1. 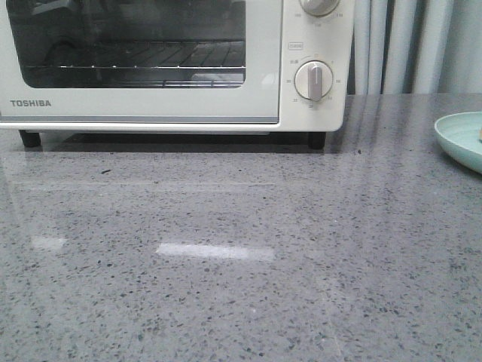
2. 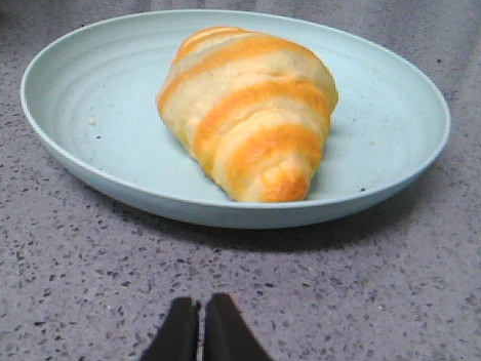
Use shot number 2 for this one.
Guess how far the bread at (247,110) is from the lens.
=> 20.2 cm
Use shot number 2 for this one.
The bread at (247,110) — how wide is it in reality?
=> 7.7 cm
